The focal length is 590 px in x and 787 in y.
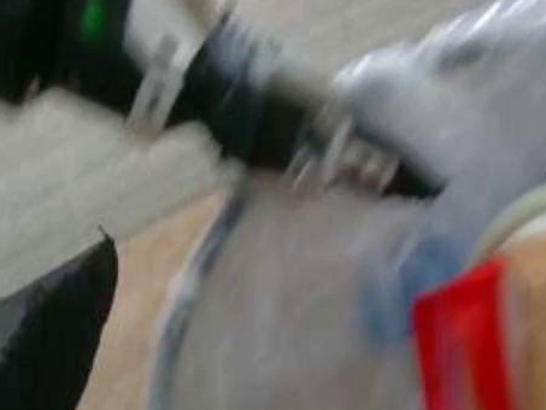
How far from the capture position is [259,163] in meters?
0.22

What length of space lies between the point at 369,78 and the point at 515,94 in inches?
2.19

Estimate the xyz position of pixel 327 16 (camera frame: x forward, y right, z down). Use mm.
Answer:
(1275, 117, -302)

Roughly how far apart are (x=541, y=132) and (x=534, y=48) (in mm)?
24

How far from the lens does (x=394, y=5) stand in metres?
1.27

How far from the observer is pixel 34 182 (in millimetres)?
980

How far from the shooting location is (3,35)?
0.18 metres

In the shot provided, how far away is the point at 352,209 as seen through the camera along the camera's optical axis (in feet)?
0.80

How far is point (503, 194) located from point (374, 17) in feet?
3.49

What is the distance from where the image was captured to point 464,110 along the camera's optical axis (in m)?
0.23

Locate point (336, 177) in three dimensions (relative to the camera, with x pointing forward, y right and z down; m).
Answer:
(0.225, 0.025, -0.008)

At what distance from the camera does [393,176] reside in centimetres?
22.4

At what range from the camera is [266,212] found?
22.5 centimetres

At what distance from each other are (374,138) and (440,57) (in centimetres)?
3.4

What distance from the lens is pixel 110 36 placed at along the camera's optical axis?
0.622 feet

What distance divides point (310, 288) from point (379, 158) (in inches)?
2.10

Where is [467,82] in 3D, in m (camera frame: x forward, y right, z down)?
(0.222, 0.074, -0.035)
